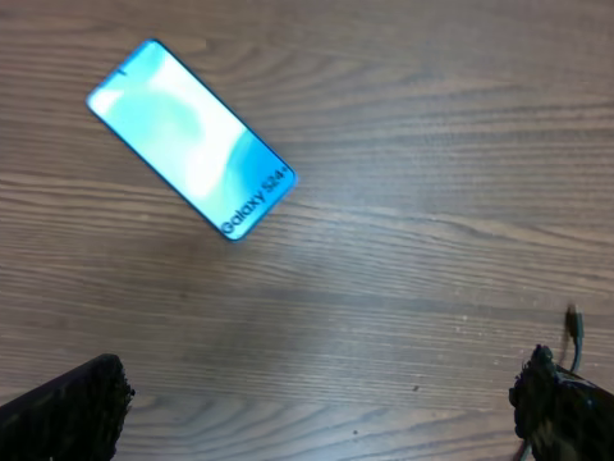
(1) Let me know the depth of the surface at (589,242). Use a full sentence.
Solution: In camera coordinates, the surface at (589,242) has a depth of 348 millimeters.
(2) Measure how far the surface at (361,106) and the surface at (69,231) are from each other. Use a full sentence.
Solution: Going straight from the surface at (361,106) to the surface at (69,231) covers 248 millimeters.
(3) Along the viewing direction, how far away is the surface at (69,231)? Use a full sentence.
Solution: The surface at (69,231) is at a depth of 327 millimeters.
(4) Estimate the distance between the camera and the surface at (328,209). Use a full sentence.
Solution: The surface at (328,209) has a depth from the camera of 336 millimeters.
